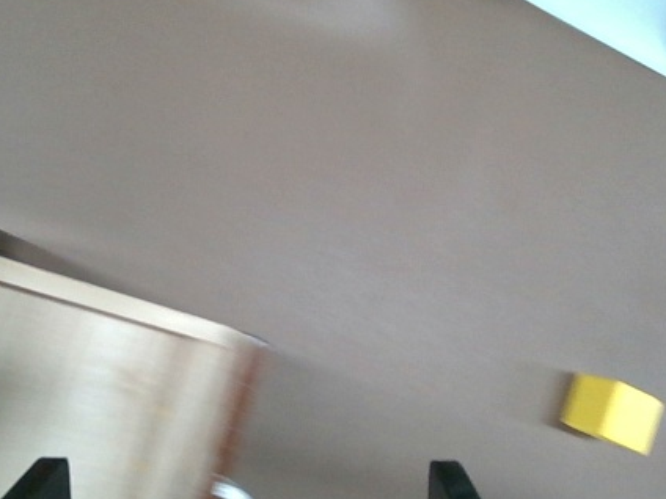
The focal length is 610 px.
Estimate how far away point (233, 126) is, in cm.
47.1
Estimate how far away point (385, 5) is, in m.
0.510
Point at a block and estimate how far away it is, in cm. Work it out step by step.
Pixel: (613, 411)
Edge pixels: (603, 438), (623, 382)
Apparent size = sqrt((623 - 603)^2 + (438 - 382)^2) = 59 px
Real size: about 5.2 cm
Depth = focal length * real size / apparent size = 610 * 5.2 / 59 = 53.8 cm
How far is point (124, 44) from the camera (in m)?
0.448
